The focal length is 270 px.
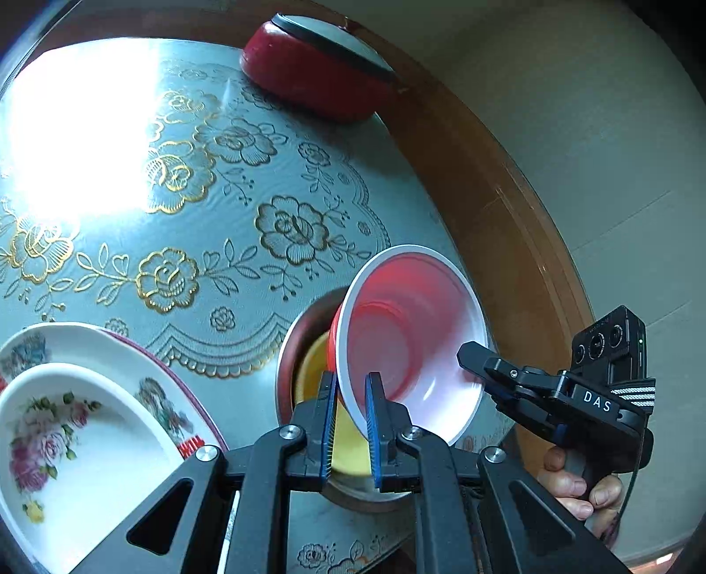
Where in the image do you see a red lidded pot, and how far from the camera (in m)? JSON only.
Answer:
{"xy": [318, 75], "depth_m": 0.331}

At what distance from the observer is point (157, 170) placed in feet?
0.65

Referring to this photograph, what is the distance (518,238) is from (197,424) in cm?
117.4

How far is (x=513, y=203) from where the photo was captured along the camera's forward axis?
92.7 centimetres

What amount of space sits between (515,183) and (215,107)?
1109 mm

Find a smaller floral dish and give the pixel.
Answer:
(80, 437)

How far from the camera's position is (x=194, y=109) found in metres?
0.25

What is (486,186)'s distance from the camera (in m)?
1.00

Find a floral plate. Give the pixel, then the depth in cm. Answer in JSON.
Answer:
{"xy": [133, 353], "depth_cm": 11.3}

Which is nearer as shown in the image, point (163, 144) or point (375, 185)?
point (163, 144)

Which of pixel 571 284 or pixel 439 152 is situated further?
pixel 439 152

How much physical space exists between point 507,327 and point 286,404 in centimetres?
111.2

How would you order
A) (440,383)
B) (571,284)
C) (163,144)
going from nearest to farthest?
(440,383) → (163,144) → (571,284)

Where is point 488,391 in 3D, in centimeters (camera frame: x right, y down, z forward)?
(9.9, 6.1, 17.3)

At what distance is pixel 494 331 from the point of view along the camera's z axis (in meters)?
1.06

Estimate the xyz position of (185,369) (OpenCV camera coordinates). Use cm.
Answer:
(-12.0, 4.4, 16.6)

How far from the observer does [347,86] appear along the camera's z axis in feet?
1.18

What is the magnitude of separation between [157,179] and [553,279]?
1.18 m

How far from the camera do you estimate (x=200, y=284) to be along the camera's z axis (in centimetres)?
19.5

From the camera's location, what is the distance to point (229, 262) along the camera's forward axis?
21.8 cm
